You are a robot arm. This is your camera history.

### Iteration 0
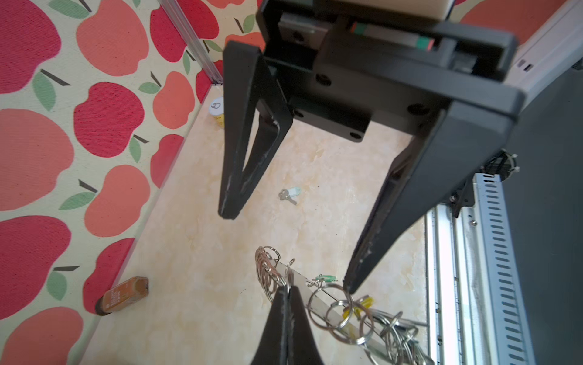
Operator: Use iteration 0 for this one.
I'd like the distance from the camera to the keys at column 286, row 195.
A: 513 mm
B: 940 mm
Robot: A

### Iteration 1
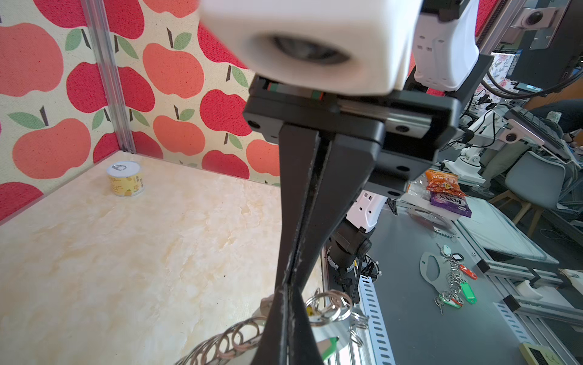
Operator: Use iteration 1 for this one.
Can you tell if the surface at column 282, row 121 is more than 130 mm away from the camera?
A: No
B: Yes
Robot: A
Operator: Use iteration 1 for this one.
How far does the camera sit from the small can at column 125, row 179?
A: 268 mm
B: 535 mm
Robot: B
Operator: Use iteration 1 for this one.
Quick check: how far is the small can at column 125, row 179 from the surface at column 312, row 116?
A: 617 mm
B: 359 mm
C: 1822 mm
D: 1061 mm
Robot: A
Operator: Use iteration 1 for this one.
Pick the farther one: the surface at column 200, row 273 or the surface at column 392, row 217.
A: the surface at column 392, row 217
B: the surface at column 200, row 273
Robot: A
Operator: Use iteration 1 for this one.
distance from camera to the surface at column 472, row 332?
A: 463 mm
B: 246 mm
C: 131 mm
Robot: A
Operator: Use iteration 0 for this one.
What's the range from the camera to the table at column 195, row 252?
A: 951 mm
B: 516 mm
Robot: B
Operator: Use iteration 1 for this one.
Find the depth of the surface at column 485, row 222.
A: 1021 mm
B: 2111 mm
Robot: A
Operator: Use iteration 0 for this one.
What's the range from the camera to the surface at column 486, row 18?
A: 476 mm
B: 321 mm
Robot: A
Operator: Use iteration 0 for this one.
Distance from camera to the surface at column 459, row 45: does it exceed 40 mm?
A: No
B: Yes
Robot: B
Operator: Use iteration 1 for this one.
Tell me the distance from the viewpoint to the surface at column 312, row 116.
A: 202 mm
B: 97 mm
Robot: B
